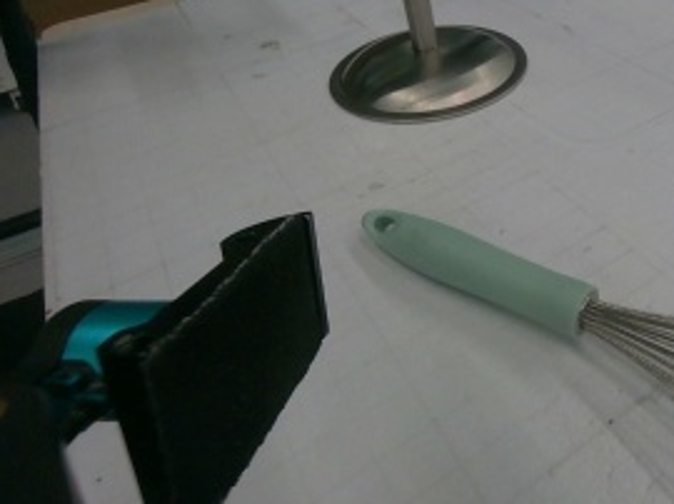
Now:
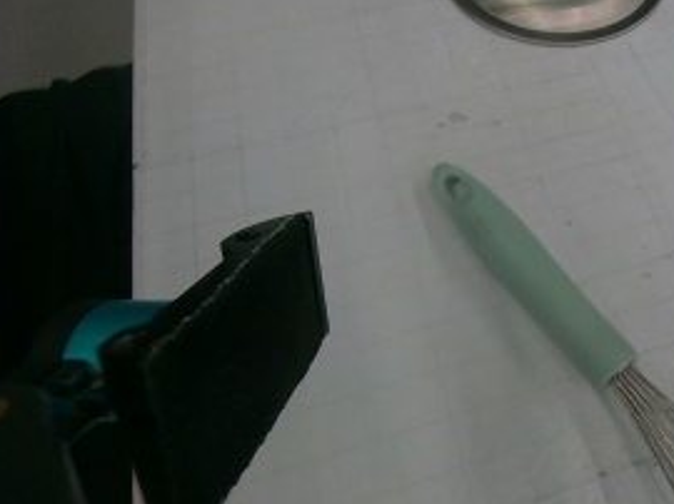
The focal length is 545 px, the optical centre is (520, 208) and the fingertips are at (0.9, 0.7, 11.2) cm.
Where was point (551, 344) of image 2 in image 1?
[517, 328]
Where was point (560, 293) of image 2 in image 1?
[507, 264]
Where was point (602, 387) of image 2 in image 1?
[577, 340]
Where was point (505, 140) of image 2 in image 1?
[424, 190]
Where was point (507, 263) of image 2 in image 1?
[451, 259]
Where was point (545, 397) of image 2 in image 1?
[528, 374]
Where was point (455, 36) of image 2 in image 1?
[359, 134]
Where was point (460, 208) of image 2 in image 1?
[394, 235]
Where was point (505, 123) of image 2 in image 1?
[420, 179]
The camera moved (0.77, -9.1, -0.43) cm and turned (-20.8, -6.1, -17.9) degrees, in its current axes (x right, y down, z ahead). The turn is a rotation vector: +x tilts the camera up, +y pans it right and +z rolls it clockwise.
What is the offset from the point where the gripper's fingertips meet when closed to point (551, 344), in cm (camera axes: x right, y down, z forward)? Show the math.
Match in image 1: (517, 328)
Lens distortion: small
Corrected for the turn = (517, 328) rotated by (20.8, 6.1, 17.9) degrees = (569, 133)
Parallax in y = 133 - 344 = -211 px
Pixels from centre = 133 - 208 = -75 px
Depth = (focal length × move down - pixels from centre × move ahead) / parallax = (545 × (-9.1) - (-75) × (-0.43)) / (-211) = (-4959.5 - 32.25) / (-211) = -4991.75 / (-211) = 23.7 cm
Right of the camera = (x - centre x) × depth / focal length = (551 - 520) × 23.7 / 545 = 1.3 cm
Down from the camera = (y - centre y) × depth / focal length = (344 - 208) × 23.7 / 545 = 5.9 cm
Offset = (right, down, depth) - fingertips = (1.3, 5.9, 23.7) - (0.9, 0.7, 11.2) = (0.4, 5.2, 12.5) cm
If I closed now, would that point be between the fingertips? no
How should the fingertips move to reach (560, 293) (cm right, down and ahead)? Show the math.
Match in image 1: (507, 264)
Lens distortion: small
Corrected for the turn = (507, 264) rotated by (20.8, 6.1, 17.9) degrees = (580, 68)
Parallax in y = 68 - 293 = -225 px
Pixels from centre = 68 - 208 = -140 px
Depth = (focal length × move down - pixels from centre × move ahead) / parallax = (545 × (-9.1) - (-140) × (-0.43)) / (-225) = (-4959.5 - 60.2) / (-225) = -5019.7 / (-225) = 22.3 cm
Right of the camera = (x - centre x) × depth / focal length = (560 - 520) × 22.3 / 545 = 1.6 cm
Down from the camera = (y - centre y) × depth / focal length = (293 - 208) × 22.3 / 545 = 3.5 cm
Offset = (right, down, depth) - fingertips = (1.6, 3.5, 22.3) - (0.9, 0.7, 11.2) = (0.7, 2.8, 11.1) cm
If I closed now, would that point be between the fingertips? no
